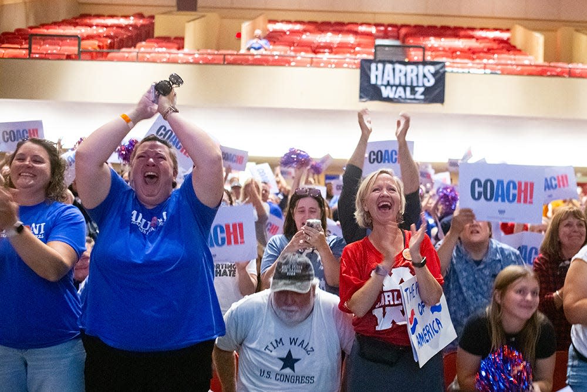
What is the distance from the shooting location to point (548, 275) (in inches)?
170

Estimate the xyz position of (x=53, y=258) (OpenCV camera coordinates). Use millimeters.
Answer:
(-846, 219, 2713)

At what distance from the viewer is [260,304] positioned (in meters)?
3.25

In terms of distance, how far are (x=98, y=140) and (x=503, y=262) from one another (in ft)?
7.45

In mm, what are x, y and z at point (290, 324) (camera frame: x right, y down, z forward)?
(-11, 530, 3180)

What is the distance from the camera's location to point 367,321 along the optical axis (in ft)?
9.87

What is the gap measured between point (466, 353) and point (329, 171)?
438 inches

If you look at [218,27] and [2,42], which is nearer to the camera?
[2,42]

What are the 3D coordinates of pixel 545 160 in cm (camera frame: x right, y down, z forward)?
(436, -62, 1336)

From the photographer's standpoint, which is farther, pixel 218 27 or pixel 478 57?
pixel 218 27

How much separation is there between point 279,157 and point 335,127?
3.56ft

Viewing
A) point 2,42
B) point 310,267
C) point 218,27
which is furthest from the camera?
point 218,27

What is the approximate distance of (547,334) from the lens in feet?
10.5

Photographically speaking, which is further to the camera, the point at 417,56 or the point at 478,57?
the point at 478,57

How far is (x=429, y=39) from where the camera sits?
50.3ft

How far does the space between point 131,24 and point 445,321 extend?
14.7 m

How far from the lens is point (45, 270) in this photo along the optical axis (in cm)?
272

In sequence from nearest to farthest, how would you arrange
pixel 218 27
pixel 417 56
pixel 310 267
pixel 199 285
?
pixel 199 285 < pixel 310 267 < pixel 417 56 < pixel 218 27

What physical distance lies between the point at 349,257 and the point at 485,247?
1.22 meters

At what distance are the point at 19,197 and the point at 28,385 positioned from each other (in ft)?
2.31

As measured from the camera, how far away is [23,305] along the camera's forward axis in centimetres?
279

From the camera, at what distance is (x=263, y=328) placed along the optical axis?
10.5 ft

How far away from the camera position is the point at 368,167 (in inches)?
218
